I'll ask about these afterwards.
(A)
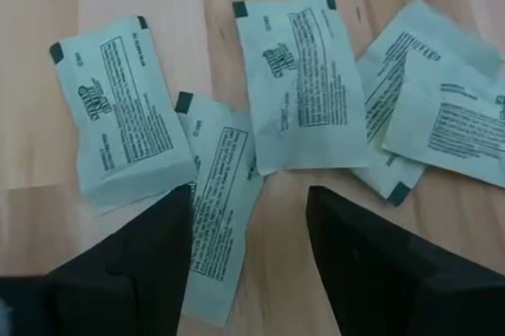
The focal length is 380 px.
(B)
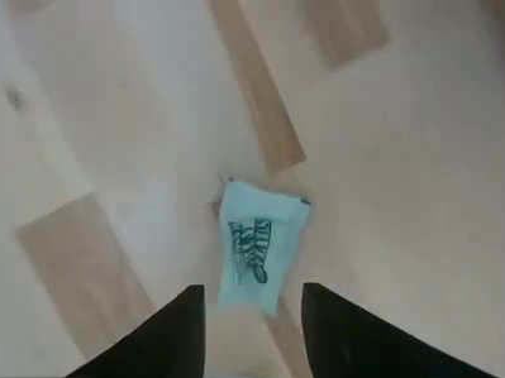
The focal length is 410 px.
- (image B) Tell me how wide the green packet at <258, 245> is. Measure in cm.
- In reality, the green packet at <258, 245> is 2.9 centimetres wide.
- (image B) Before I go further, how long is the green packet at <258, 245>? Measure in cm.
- The maximum extent of the green packet at <258, 245> is roughly 4.9 centimetres.
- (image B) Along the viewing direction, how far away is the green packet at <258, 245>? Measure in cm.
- The depth of the green packet at <258, 245> is 16.4 centimetres.
